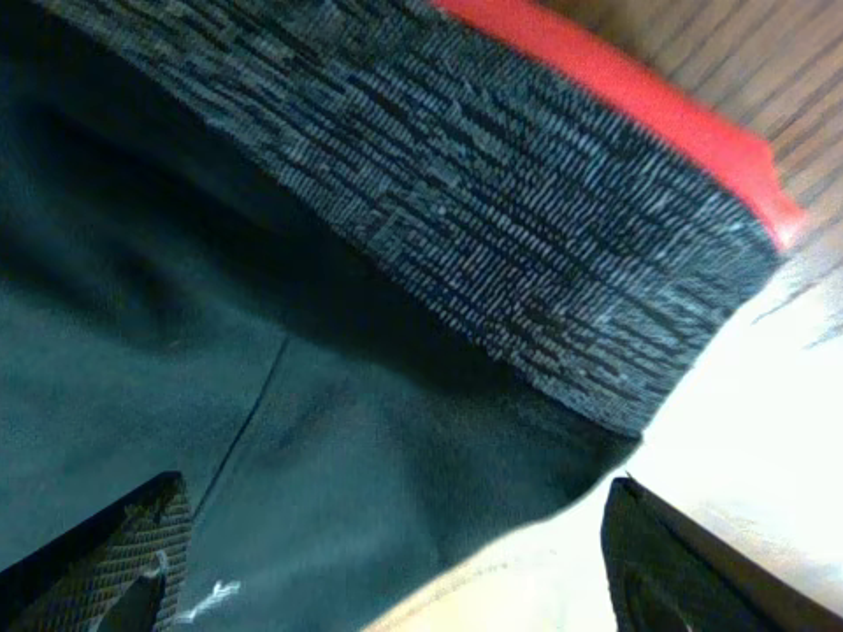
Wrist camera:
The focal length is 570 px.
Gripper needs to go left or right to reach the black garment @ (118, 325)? left
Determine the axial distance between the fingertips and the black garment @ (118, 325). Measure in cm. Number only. 3.9
